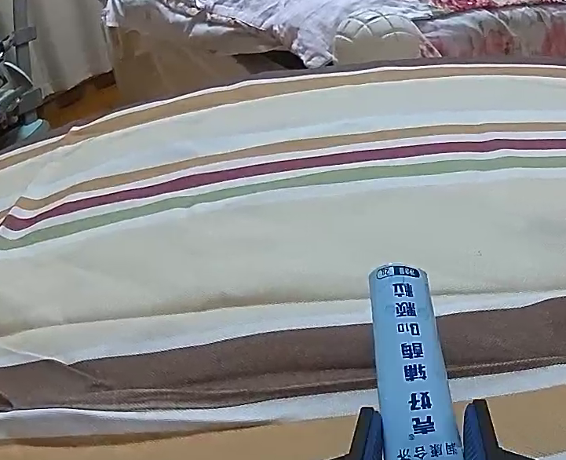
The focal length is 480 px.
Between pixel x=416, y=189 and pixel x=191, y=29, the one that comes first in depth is pixel x=416, y=189.
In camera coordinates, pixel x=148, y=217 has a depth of 252 mm.
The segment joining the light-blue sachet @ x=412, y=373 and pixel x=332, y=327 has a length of 55 mm.
